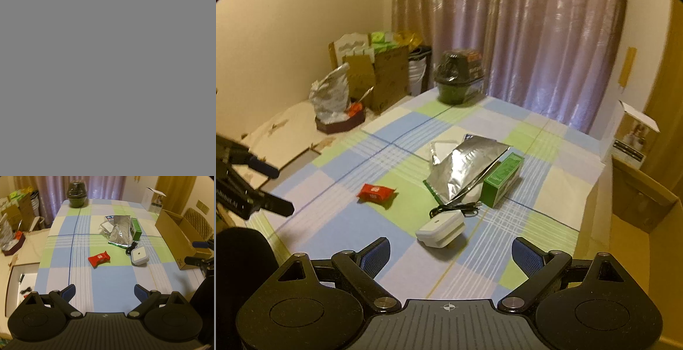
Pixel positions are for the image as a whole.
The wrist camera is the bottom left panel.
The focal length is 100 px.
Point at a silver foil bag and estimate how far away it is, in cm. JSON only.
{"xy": [121, 230], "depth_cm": 39.6}
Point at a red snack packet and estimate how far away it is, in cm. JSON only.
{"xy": [98, 259], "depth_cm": 32.7}
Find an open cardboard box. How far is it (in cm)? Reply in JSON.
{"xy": [179, 236], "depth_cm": 35.2}
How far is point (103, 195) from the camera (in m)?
1.375
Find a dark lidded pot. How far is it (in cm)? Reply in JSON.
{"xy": [77, 196], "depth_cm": 48.2}
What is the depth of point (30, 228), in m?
0.895
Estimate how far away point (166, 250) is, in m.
0.431
